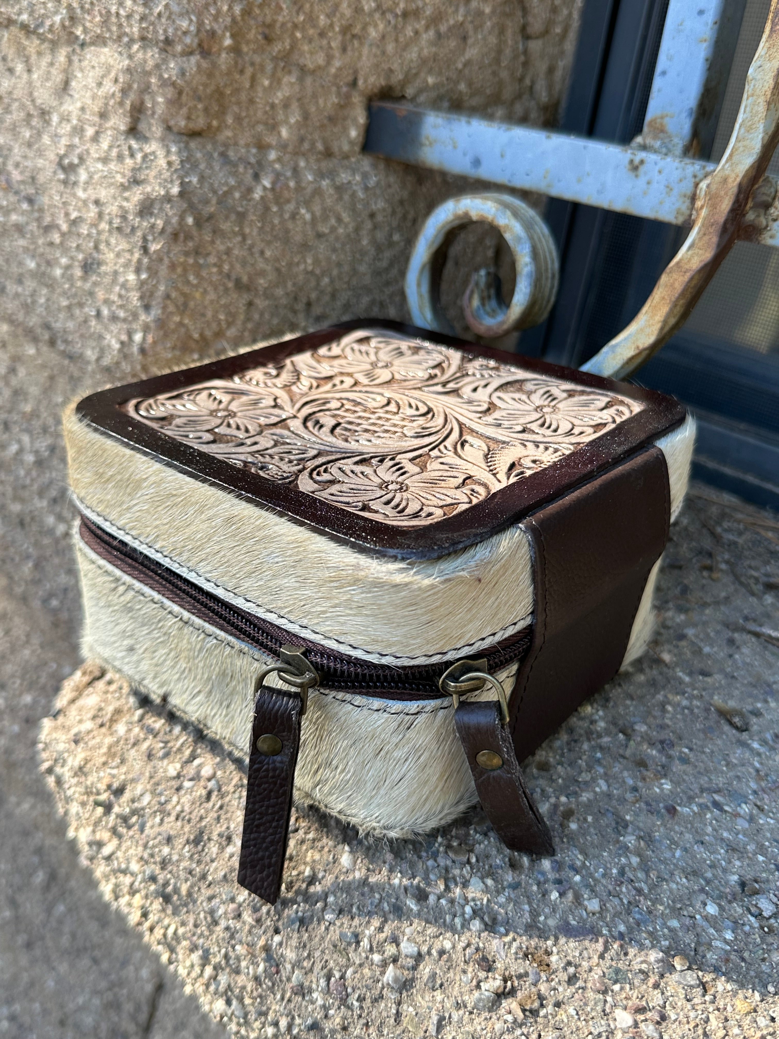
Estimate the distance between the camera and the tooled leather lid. 14 inches.
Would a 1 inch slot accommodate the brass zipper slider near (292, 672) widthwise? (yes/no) Yes.
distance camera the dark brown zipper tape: 12 inches.
